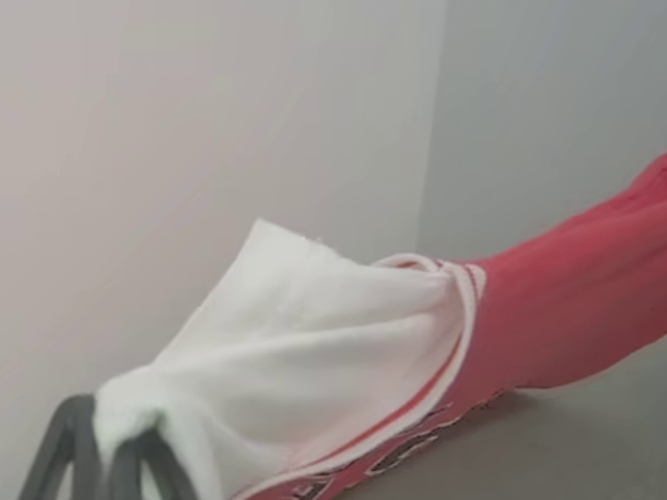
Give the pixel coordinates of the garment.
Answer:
(621, 253)

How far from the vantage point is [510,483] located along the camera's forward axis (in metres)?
0.433

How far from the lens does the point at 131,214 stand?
1.443ft

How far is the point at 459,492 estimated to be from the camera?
0.424 meters

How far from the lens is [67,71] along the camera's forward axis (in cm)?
38.7

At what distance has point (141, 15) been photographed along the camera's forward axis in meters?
0.411

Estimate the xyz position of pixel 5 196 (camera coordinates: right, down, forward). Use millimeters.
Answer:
(-184, -33, 377)

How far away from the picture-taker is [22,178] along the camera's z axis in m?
0.382

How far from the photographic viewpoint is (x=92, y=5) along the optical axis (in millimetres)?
388

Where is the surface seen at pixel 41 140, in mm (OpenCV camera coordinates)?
(-164, -65, 385)

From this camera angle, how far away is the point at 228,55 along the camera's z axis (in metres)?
0.460
